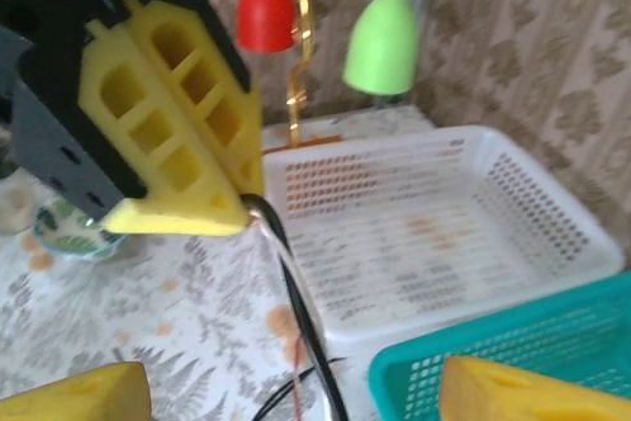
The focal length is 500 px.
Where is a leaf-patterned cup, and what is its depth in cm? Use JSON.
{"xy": [65, 232], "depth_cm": 60.9}
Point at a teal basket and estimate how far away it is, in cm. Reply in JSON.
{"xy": [613, 335], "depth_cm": 51.4}
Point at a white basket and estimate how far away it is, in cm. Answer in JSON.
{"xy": [426, 232], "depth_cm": 65.5}
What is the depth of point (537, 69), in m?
0.648
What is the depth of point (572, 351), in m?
0.502
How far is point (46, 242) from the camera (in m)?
0.569
